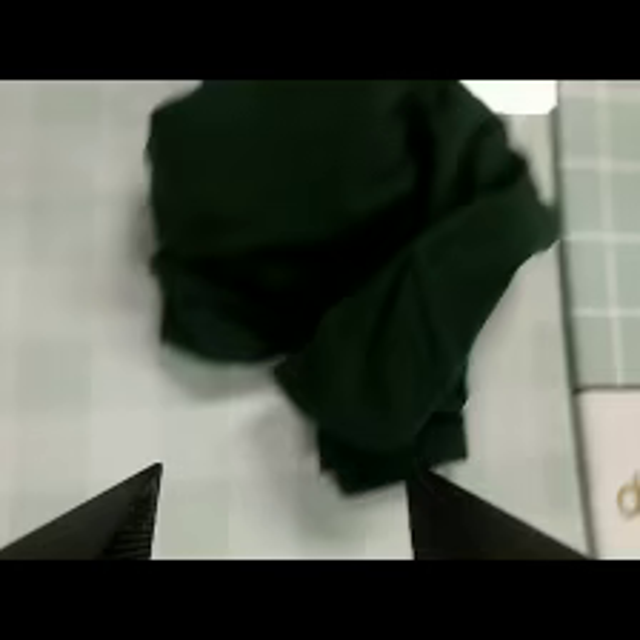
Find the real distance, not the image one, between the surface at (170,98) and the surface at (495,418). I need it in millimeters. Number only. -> 294
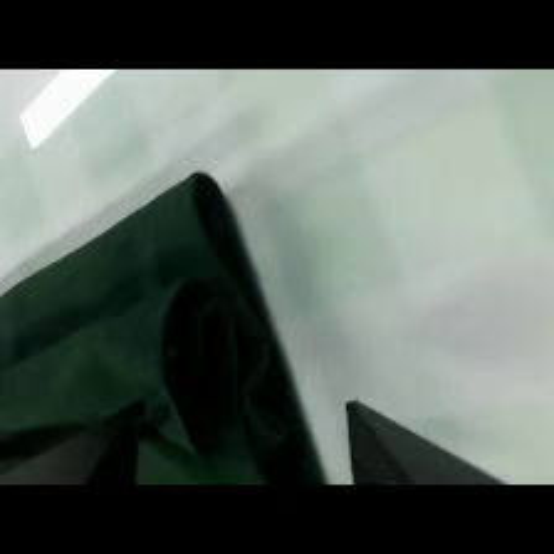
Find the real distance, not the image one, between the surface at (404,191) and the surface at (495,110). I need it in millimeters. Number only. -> 30
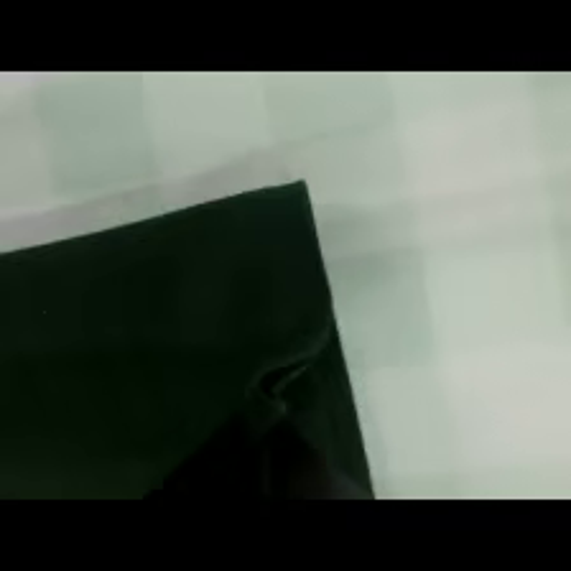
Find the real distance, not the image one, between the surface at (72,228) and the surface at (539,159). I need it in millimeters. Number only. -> 161
